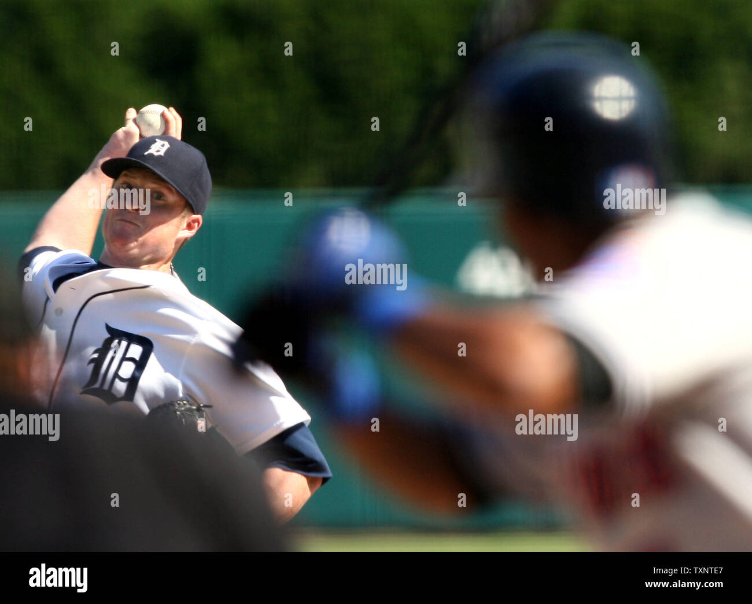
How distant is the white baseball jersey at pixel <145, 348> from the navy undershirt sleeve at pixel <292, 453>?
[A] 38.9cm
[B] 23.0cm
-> A
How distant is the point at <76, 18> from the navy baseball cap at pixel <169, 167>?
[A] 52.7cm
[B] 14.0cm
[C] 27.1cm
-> A
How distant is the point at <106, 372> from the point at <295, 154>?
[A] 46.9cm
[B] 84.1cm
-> B
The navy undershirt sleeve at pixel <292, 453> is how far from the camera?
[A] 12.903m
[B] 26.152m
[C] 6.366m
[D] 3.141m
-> D
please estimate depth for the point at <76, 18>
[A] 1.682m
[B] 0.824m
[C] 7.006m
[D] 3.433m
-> D
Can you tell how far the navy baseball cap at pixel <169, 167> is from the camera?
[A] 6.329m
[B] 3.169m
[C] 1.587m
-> B
